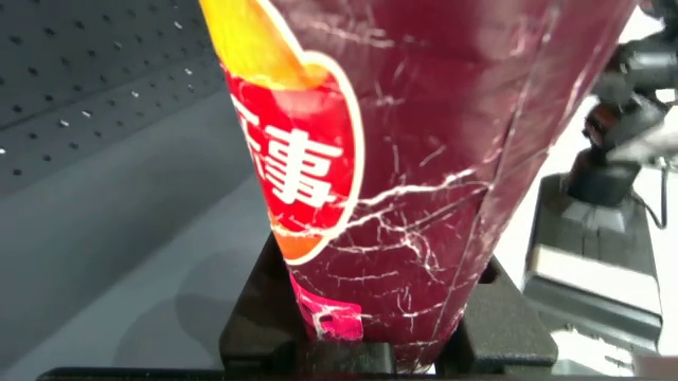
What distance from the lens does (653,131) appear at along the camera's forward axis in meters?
0.423

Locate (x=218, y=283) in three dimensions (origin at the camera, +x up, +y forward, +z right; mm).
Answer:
(-65, 257, -89)

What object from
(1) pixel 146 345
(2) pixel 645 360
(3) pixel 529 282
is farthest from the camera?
(3) pixel 529 282

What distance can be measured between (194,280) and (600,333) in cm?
44.4

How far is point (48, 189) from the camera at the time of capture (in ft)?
1.002

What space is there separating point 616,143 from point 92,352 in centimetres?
59.2

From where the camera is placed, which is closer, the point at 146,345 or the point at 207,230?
the point at 146,345

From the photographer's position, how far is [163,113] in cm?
40.3

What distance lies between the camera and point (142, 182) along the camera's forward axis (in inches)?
12.79

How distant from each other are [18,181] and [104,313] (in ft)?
0.547

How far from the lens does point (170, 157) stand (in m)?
0.357

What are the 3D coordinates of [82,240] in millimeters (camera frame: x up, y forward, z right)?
(-35, 270, -201)

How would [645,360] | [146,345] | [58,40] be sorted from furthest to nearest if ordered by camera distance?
[645,360] > [58,40] > [146,345]

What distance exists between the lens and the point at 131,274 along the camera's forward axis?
254mm

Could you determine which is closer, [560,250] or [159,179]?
[159,179]

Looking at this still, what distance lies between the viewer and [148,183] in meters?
0.325

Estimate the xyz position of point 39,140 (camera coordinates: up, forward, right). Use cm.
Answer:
(4.9, 30.3, -26.2)

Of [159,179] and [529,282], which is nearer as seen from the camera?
[159,179]

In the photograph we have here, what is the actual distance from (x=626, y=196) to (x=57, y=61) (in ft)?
2.338

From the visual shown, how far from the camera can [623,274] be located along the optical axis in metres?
0.429

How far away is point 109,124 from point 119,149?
2.7 centimetres

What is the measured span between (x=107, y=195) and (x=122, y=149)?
70mm

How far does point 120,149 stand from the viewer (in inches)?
14.05
